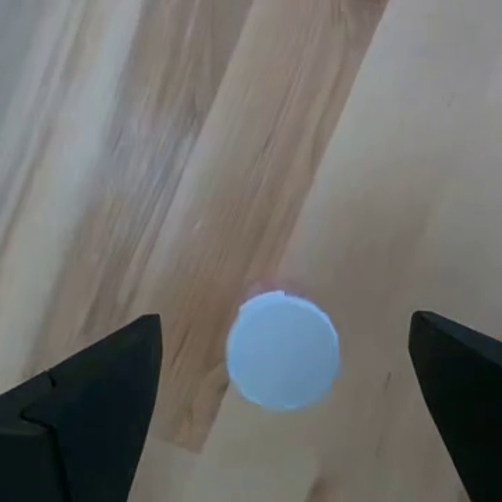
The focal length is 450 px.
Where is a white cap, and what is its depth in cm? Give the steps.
Pixel: (283, 356)
Opposite edges: (283, 290), (283, 410)
Size in pixels = 410 - 290 = 120 px
True size ≈ 3.0 cm
Distance from the camera = focal length · true size / size in pixels = 450 · 3.0 / 120 = 11.2 cm
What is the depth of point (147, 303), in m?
0.170
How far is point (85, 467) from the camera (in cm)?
6.8
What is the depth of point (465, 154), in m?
0.167
